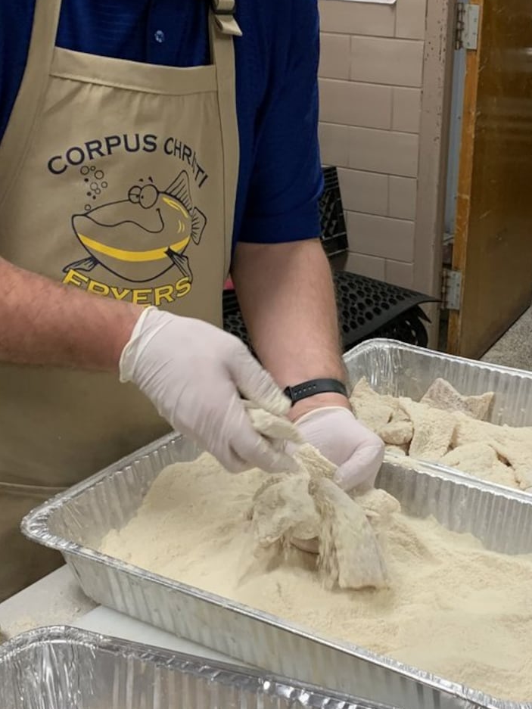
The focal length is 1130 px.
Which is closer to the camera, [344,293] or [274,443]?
[274,443]

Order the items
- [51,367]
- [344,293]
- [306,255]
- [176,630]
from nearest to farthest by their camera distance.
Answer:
[176,630], [51,367], [306,255], [344,293]

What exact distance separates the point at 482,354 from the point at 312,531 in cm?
316

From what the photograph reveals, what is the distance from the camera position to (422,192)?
3769mm

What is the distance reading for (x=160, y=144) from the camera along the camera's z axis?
1499 millimetres

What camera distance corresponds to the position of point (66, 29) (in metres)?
1.43

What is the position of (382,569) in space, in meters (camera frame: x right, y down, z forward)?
(0.13, 0.24, 1.26)

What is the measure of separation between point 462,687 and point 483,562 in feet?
1.02

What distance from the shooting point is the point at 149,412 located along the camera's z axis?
161 cm

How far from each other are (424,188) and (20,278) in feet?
8.55

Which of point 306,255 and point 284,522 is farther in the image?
point 306,255

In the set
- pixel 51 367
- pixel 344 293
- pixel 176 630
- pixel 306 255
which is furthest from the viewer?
pixel 344 293

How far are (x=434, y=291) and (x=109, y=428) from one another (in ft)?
8.12

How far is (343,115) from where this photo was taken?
3860 millimetres

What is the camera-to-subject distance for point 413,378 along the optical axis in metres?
1.95

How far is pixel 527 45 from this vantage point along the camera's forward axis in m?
4.09

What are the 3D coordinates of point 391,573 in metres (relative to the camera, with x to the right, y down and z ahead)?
(0.14, 0.25, 1.29)

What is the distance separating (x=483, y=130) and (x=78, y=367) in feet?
8.85

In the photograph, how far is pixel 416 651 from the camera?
117 centimetres

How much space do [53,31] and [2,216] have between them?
24 cm

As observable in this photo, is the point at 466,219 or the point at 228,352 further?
the point at 466,219

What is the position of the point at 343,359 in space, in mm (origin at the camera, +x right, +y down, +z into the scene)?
(126, 9, 1814)

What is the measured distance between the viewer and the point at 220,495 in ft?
4.79
